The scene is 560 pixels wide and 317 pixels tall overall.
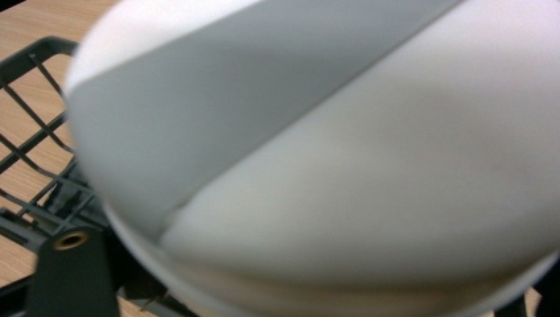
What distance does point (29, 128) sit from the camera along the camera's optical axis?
25.9 cm

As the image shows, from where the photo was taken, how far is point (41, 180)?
0.729ft

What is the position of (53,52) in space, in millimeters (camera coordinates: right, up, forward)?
(-128, 61, 161)

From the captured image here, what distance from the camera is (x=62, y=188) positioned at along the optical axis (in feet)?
0.61

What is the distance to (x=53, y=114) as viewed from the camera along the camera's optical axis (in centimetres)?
27.1

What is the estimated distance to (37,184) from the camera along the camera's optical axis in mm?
221

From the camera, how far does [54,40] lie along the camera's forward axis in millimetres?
158

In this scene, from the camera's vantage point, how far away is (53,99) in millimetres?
283

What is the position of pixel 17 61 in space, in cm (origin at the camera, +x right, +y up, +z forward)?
(-13.6, 5.1, 14.9)

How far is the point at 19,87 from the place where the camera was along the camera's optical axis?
0.29 metres

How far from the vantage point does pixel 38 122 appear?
0.540 feet
